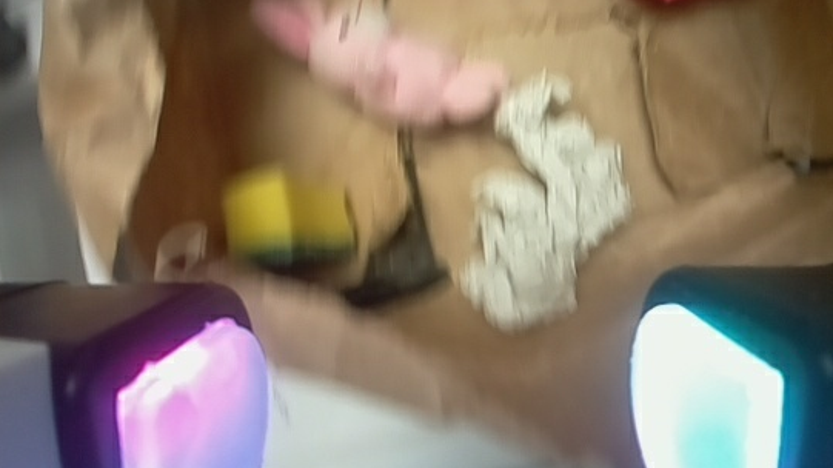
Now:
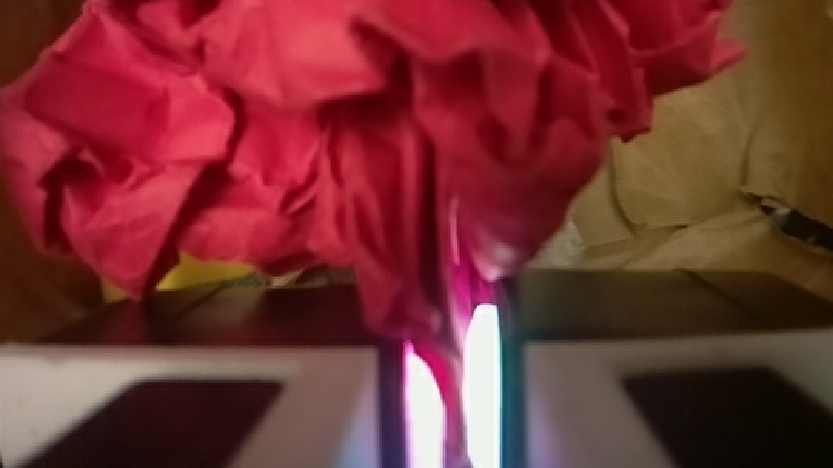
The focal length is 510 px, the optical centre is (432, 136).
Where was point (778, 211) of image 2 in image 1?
[800, 163]
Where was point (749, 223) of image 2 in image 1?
[776, 178]
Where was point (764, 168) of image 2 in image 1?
[783, 129]
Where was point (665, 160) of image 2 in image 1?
[696, 128]
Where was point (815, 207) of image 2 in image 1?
[828, 146]
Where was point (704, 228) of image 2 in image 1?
[736, 185]
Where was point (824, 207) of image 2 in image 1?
out of view
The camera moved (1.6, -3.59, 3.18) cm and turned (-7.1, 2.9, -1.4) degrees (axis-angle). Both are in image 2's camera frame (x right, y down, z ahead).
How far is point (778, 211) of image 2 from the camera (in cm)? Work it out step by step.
Same point in image 1: (800, 163)
Lens distortion: too large to triangulate
Depth ≈ 16.6 cm
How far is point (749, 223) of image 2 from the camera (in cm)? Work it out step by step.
Same point in image 1: (776, 178)
Lens distortion: too large to triangulate
Depth ≈ 17.4 cm
